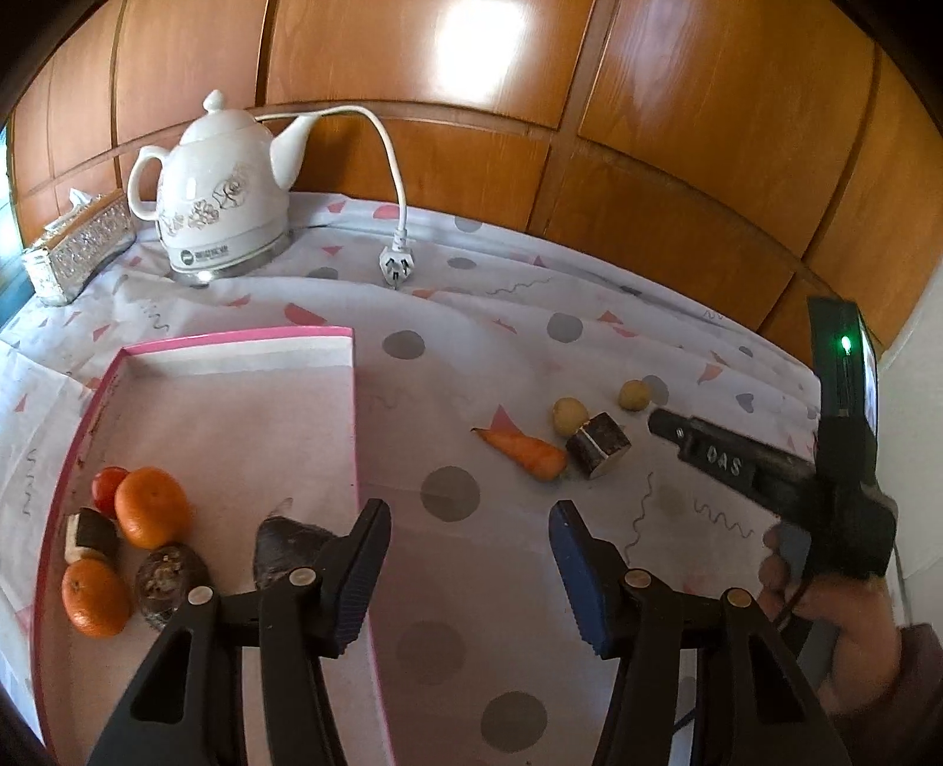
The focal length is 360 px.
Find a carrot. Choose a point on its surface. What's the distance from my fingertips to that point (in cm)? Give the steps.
Where the fingertips would meet: at (467, 504), depth ≈ 13.1 cm
Carrot: at (545, 461), depth ≈ 19.5 cm
Forward = object depth − fingertip depth = 19.5 − 13.1 = 6.4 cm
Right of the fingertips ≈ 4.3 cm
Down from the fingertips ≈ -0.7 cm
Distance = √(forward² + right² + down²) = √(6.4² + 4.3² + (-0.7)²) = 7.7 cm
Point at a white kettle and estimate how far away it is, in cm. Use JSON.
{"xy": [221, 211], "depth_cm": 23.1}
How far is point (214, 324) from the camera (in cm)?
22.4
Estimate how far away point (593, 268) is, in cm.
38.9
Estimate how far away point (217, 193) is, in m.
0.218
